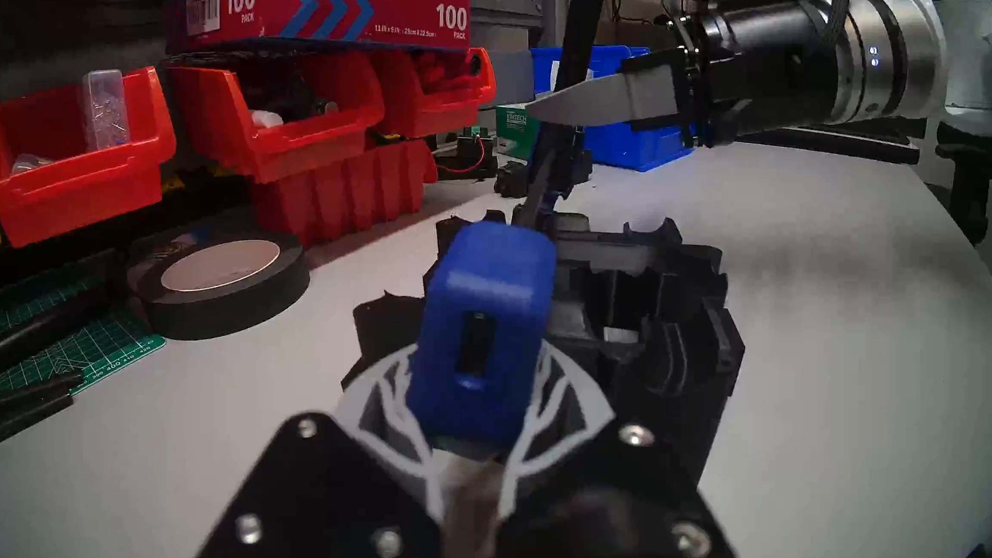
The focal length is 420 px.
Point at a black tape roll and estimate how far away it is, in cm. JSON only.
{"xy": [217, 288], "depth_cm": 23.6}
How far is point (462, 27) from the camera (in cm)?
32.5
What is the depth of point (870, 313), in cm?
21.2
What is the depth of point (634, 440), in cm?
7.4
